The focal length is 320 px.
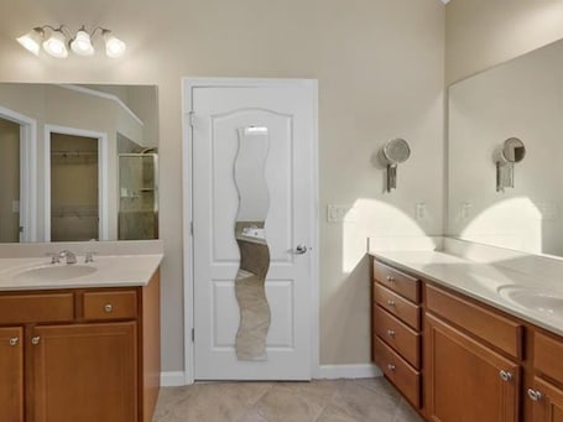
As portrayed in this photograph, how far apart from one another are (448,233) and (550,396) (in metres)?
1.37

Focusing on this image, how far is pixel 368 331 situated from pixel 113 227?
77.5 inches

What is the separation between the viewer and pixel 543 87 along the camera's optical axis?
1.91 m

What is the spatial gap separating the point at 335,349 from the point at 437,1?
263cm

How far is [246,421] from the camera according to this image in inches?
77.0

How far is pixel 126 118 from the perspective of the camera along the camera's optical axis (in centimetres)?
207

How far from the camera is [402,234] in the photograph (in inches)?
99.8

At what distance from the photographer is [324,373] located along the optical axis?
245 centimetres

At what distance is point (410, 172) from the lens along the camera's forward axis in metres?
2.52

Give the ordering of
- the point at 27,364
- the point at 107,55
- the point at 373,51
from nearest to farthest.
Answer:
the point at 27,364 → the point at 107,55 → the point at 373,51

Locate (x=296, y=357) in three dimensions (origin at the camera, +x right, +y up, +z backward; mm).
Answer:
(82, -1026, -2386)

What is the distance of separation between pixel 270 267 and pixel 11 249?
5.75 feet

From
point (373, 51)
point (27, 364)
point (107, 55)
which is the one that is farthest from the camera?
point (373, 51)

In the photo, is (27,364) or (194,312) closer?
(27,364)

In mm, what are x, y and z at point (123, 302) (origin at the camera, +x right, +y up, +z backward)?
(-795, -455, -1544)

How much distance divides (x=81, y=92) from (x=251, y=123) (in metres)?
1.19

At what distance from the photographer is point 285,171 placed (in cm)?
232

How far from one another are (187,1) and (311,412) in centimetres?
280

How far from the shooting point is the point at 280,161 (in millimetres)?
2305

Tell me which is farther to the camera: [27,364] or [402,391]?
[402,391]

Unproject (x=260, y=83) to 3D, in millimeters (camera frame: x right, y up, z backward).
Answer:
(-161, 898, -2236)

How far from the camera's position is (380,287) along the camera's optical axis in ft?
7.75

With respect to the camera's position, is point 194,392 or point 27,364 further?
point 194,392
